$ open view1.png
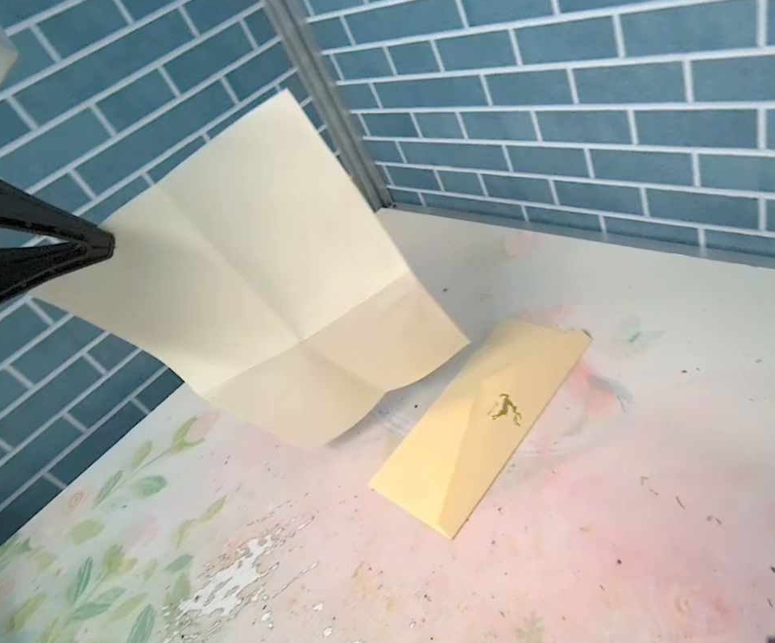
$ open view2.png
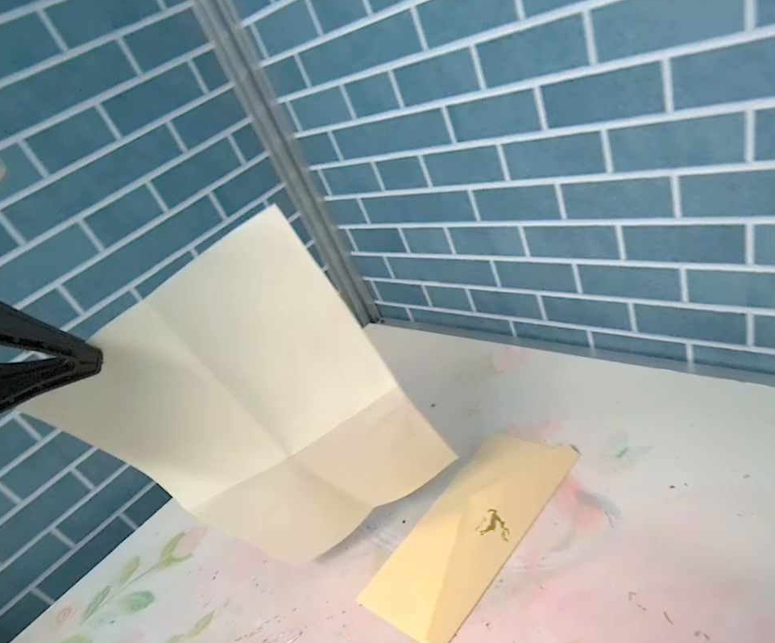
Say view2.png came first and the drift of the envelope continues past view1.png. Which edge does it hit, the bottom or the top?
The top.
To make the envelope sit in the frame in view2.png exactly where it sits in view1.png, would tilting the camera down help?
Yes.
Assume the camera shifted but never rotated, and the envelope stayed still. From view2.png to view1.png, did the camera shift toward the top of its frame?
No.
